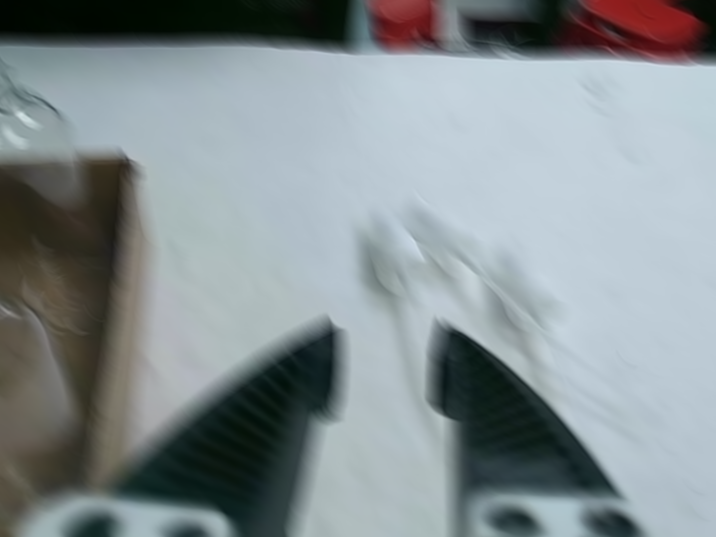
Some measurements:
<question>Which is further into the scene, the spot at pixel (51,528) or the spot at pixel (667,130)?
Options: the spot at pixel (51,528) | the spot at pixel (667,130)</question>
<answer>the spot at pixel (667,130)</answer>
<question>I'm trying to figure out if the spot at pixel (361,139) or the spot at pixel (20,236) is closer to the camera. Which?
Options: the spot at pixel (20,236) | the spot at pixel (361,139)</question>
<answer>the spot at pixel (20,236)</answer>
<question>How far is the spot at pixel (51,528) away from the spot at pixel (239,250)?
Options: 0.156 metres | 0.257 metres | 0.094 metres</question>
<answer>0.257 metres</answer>
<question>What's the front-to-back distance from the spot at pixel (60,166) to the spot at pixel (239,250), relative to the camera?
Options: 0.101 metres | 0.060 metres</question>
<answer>0.101 metres</answer>
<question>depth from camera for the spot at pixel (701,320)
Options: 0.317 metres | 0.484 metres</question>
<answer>0.317 metres</answer>
